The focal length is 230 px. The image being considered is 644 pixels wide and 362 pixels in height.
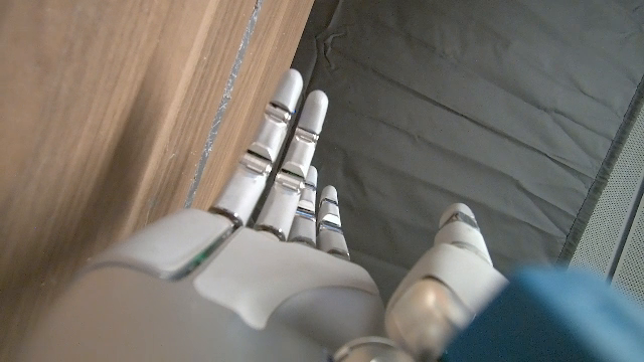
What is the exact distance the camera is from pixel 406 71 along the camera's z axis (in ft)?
1.716

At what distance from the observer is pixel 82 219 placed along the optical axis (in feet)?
0.446

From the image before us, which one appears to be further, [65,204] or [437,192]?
[437,192]

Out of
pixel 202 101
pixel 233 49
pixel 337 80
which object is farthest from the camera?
pixel 337 80

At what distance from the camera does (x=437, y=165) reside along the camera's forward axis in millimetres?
535

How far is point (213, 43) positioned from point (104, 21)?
102 millimetres

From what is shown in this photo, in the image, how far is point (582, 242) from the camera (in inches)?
21.94

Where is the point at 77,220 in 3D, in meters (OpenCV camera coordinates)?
(-0.147, 0.017, 0.133)

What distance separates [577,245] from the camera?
0.558 meters

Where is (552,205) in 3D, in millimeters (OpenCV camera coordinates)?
(563, 38, 556)

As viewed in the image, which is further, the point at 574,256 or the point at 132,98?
the point at 574,256

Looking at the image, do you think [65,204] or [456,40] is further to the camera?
[456,40]

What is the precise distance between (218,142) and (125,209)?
0.136 metres

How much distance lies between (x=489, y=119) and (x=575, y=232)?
0.345m

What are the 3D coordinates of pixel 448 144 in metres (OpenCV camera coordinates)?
(0.292, -0.098, 0.534)

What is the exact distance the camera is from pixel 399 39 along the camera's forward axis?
1.706 ft

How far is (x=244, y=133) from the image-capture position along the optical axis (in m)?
0.365

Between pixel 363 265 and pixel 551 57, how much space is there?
640 mm

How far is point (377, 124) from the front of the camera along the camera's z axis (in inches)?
20.61

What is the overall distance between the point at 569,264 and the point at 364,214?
1.732 ft

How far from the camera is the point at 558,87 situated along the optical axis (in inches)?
21.23

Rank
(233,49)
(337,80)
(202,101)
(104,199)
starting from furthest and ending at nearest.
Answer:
(337,80) > (233,49) > (202,101) > (104,199)

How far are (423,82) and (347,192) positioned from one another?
0.296 meters
